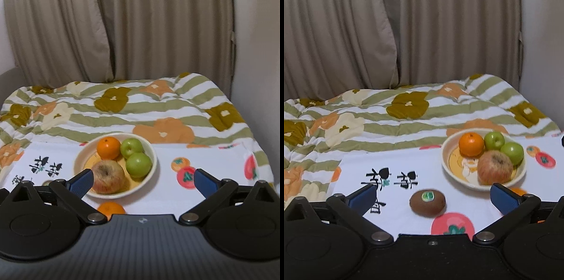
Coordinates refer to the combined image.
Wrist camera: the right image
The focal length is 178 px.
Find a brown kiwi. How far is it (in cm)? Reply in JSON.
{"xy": [427, 203], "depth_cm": 29.6}
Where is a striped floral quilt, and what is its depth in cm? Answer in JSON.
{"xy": [388, 113], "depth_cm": 100.5}
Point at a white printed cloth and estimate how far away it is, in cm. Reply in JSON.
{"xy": [554, 177], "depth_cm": 34.9}
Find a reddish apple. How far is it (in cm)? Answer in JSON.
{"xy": [494, 167], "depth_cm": 30.7}
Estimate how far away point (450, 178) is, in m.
0.383
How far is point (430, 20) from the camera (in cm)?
108.1
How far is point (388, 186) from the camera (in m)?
0.373
